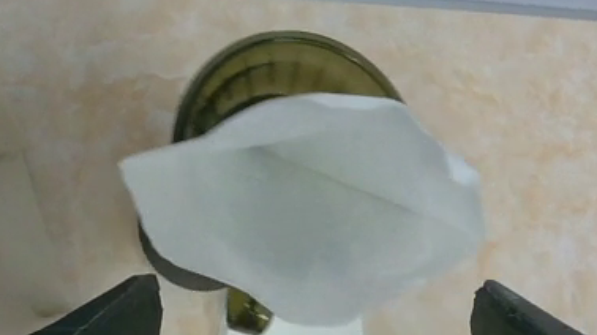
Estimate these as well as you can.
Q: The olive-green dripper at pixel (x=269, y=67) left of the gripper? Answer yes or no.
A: yes
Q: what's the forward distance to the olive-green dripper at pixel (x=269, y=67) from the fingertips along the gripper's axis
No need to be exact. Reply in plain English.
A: Moving straight along its axis, the tool tip reaches the level of the olive-green dripper at pixel (x=269, y=67) after 0.14 m.
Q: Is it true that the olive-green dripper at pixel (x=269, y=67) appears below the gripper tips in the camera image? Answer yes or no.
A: No.
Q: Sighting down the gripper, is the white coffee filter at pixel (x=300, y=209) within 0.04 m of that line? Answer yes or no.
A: no
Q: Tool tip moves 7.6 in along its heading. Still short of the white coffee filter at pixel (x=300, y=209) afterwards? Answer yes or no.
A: no
